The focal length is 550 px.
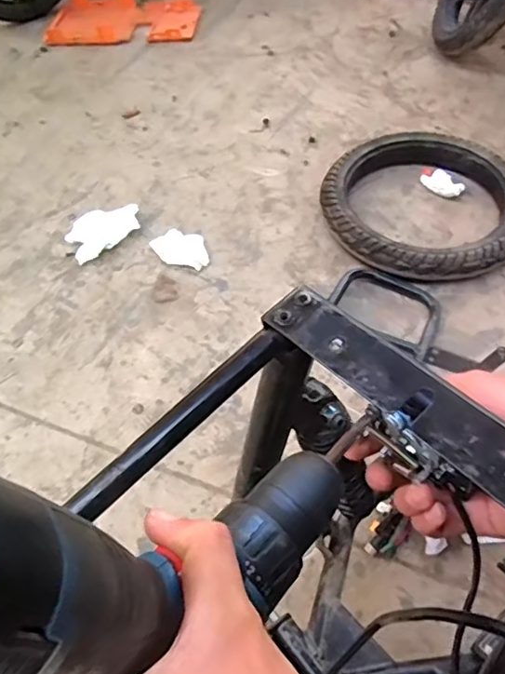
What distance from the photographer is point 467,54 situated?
1.277 meters

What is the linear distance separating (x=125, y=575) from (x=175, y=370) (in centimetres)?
71.3

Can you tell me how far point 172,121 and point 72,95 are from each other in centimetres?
28.3

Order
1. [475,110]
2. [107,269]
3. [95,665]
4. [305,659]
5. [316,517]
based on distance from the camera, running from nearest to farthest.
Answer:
[95,665]
[316,517]
[305,659]
[107,269]
[475,110]

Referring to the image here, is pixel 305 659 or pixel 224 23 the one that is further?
pixel 224 23

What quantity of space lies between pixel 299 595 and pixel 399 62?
120.9 cm

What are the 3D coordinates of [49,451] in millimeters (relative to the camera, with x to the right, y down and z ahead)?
(-295, 167, 804)

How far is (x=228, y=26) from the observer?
1.474 m

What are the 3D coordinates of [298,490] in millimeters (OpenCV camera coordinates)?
(22, 73, 269)

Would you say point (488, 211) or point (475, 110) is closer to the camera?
point (488, 211)

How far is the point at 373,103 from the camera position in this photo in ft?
4.027

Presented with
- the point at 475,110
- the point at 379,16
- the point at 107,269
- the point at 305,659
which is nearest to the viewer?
the point at 305,659

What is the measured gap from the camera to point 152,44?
4.697ft

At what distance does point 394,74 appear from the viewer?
1.298m

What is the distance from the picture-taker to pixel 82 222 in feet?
3.377

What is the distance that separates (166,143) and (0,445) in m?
0.716

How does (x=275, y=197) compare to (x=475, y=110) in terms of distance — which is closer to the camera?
(x=275, y=197)

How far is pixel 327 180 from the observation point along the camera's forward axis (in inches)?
40.17

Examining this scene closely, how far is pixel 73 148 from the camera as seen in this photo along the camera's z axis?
47.20 inches

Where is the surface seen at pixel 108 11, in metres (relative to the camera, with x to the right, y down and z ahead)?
(-0.403, -0.910, 1.508)

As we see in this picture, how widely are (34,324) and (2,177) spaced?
0.422 meters

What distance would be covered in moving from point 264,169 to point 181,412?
869 millimetres

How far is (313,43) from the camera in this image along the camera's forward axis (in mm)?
1395
